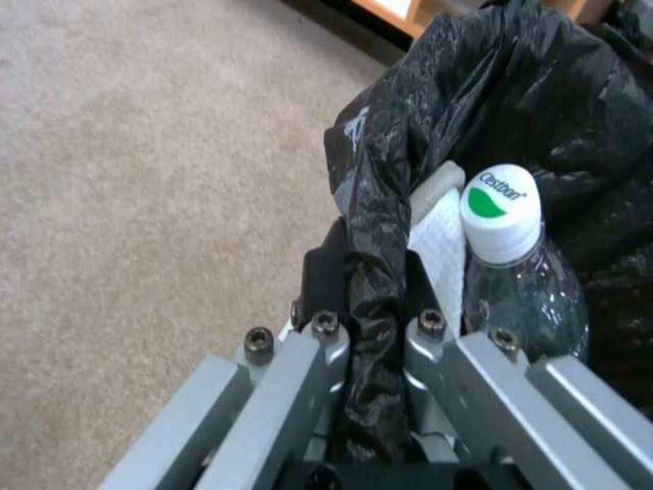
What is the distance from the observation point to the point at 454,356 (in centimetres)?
8.5

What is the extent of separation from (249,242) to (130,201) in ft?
0.559

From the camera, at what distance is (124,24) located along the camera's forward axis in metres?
0.692

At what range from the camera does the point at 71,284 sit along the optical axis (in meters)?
0.382

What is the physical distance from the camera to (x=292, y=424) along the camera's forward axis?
0.241 feet

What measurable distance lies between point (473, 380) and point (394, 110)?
0.256 ft

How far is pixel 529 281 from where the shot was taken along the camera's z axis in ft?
0.512

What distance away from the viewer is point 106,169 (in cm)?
48.3

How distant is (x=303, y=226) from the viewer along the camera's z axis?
545 mm

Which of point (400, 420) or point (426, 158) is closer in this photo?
point (400, 420)

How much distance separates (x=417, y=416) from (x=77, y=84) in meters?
0.685

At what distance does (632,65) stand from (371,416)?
18.0cm

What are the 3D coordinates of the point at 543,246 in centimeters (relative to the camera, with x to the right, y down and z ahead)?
(10.4, 0.1, 15.7)

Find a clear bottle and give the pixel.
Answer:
[507, 273]

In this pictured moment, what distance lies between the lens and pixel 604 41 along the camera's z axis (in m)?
0.151

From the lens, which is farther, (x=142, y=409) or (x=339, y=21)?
(x=339, y=21)

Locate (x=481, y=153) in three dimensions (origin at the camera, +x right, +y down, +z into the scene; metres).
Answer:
(0.081, -0.035, 0.171)

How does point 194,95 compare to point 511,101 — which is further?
point 194,95
